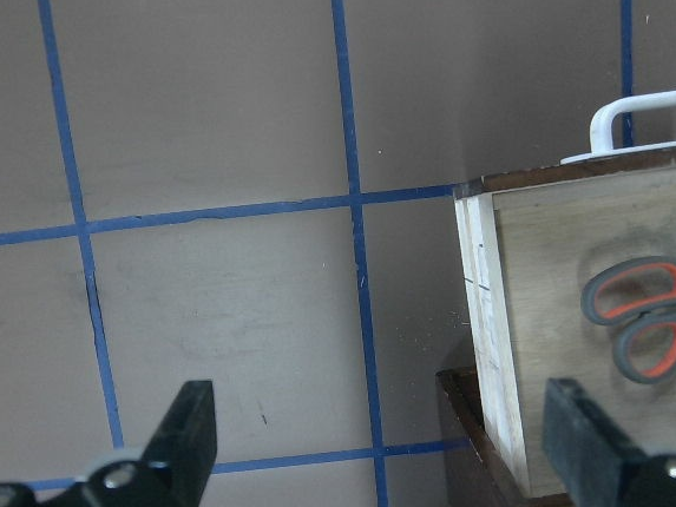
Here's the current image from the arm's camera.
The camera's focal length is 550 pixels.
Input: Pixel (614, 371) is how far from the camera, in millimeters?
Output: Around 377mm.
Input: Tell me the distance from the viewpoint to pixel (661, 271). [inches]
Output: Roughly 14.7in from the viewpoint.
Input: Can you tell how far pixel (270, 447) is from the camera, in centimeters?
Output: 51.1cm from the camera.
